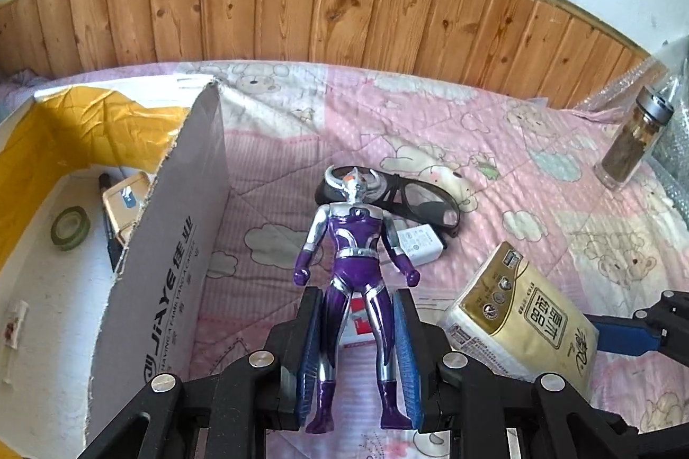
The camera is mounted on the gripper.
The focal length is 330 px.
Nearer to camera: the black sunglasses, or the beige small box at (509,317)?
The beige small box
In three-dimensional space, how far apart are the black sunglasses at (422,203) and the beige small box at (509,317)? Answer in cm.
20.6 centimetres
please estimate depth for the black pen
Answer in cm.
22.4 centimetres
